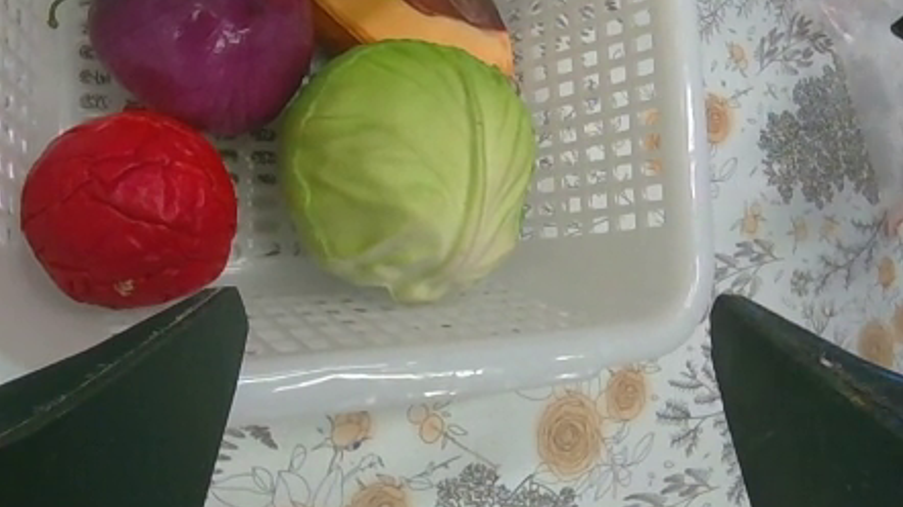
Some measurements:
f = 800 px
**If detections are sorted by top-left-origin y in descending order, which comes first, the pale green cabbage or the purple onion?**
the pale green cabbage

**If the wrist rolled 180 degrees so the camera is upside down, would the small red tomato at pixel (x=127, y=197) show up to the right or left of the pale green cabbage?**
right

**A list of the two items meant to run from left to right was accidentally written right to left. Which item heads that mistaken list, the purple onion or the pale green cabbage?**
the pale green cabbage

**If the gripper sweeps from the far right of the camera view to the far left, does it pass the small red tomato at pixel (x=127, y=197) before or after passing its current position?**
after

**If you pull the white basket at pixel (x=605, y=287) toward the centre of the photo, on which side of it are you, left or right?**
left

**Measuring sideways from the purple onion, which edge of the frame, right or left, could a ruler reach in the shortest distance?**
left

